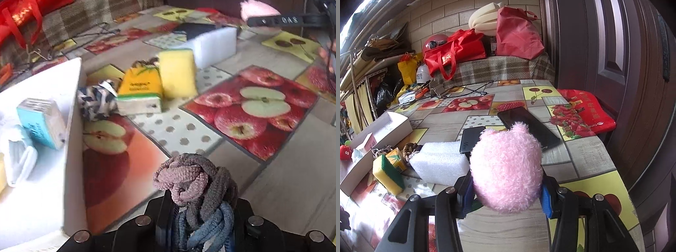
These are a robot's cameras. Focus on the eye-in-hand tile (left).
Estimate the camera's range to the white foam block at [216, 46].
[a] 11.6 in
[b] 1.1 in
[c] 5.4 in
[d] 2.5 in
a
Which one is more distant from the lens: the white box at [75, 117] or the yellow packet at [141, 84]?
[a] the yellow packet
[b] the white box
a
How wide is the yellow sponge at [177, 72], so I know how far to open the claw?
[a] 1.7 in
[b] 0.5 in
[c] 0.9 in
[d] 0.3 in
a
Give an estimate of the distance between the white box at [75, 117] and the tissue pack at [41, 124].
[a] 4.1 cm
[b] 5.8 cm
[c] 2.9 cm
a
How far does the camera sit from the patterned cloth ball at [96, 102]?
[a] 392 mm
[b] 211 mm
b
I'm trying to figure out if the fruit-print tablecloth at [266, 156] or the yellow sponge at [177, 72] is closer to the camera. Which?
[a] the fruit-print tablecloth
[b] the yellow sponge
a
